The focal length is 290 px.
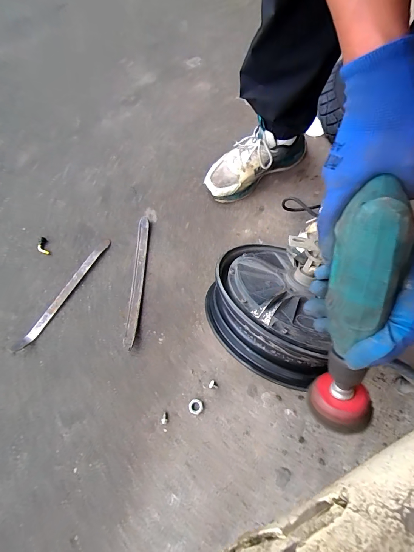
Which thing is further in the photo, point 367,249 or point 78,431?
point 78,431

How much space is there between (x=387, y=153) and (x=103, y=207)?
58.5 cm

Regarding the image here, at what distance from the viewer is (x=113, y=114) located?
752 millimetres

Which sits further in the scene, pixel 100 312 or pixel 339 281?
pixel 100 312

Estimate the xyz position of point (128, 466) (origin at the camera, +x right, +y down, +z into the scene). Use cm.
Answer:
(-12.8, 31.3, 48.2)

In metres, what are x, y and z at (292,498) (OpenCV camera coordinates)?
(0.135, 0.351, 0.462)

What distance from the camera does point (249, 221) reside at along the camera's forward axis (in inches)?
25.63

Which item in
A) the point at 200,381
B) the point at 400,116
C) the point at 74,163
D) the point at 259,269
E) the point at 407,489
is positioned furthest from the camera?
the point at 74,163

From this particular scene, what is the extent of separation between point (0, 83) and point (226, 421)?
1145 mm

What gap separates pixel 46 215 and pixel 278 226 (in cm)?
51.2

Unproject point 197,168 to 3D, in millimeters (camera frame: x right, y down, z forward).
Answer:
(-22, -255, 698)

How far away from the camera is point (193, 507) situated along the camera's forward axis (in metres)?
0.462

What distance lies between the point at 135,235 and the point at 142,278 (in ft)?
0.331

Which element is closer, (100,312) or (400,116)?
(400,116)

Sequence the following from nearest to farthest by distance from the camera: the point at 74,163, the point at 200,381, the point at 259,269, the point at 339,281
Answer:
the point at 339,281 → the point at 259,269 → the point at 200,381 → the point at 74,163

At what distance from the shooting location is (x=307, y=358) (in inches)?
14.28

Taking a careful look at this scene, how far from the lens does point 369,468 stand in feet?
0.759

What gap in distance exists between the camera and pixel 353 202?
0.248 meters

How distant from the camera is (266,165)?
610mm

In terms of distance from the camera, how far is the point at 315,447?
488 millimetres

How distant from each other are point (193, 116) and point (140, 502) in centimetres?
82.0

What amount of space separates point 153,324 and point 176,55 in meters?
0.754

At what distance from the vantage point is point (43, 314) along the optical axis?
570 mm
